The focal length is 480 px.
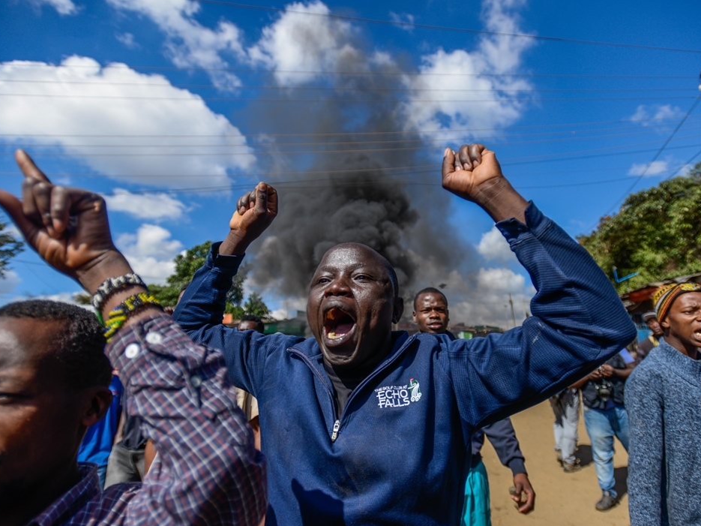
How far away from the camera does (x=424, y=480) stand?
1350 millimetres

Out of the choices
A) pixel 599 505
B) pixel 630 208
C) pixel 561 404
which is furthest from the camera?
pixel 630 208

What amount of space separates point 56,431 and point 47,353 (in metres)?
0.15

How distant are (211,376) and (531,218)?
0.94 metres

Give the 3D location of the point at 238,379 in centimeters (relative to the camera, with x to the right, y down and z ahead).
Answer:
(-44, 46, 188)

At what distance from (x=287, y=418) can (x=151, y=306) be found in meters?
0.78

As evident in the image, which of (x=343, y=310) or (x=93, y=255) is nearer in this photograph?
(x=93, y=255)

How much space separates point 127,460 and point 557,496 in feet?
14.2

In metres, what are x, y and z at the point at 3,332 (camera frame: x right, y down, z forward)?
(-0.68, 0.14, 0.96)

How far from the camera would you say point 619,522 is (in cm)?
437

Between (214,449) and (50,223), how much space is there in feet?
1.61

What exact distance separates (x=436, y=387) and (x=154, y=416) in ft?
2.95

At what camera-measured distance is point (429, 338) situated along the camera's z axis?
1672mm

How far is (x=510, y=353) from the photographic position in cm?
136

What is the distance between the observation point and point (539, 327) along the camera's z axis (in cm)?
133

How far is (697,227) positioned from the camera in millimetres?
16585

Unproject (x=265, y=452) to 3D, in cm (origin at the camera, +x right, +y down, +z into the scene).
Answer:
(-29, 65, 164)

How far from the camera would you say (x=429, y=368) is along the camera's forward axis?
152 cm

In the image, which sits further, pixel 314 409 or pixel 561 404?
pixel 561 404

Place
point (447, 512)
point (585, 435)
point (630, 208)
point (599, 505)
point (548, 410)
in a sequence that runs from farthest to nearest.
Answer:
point (630, 208), point (548, 410), point (585, 435), point (599, 505), point (447, 512)

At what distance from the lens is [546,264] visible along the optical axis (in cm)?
128

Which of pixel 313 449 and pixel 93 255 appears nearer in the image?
pixel 93 255

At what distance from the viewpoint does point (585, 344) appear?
4.08 feet
